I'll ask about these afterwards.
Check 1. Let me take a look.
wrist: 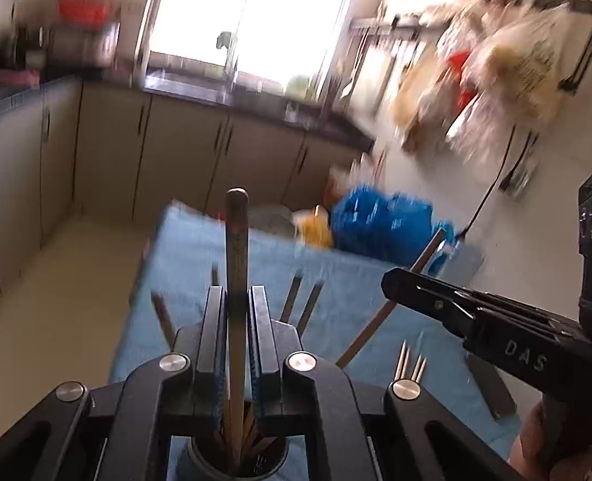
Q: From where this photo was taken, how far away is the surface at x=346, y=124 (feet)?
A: 6.1 feet
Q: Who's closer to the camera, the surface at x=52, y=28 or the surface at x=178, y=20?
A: the surface at x=52, y=28
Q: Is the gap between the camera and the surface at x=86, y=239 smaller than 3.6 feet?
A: nope
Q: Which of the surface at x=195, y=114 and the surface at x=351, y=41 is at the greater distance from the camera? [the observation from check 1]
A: the surface at x=351, y=41
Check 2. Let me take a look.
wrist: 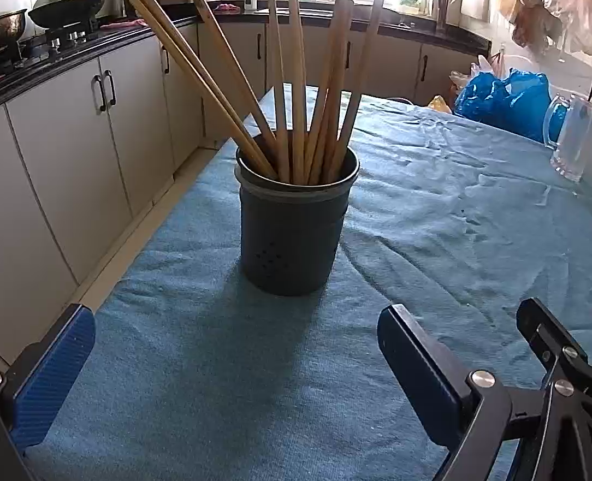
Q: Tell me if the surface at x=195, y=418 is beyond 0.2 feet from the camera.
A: yep
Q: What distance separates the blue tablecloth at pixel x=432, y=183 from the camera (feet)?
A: 1.3 feet
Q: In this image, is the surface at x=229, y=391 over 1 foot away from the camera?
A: nope
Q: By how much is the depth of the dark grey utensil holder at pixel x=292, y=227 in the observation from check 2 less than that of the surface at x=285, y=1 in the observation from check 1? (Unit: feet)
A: 4.8 feet
